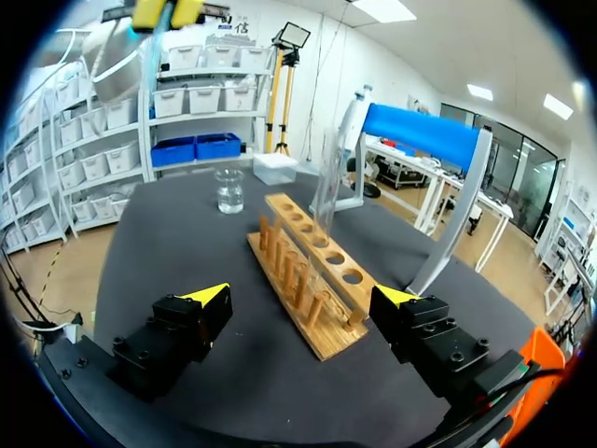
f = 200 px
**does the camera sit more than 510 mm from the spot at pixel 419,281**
No.

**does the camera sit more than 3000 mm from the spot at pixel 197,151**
No.

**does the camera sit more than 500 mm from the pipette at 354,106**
No.

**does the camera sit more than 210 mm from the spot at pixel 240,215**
Yes.

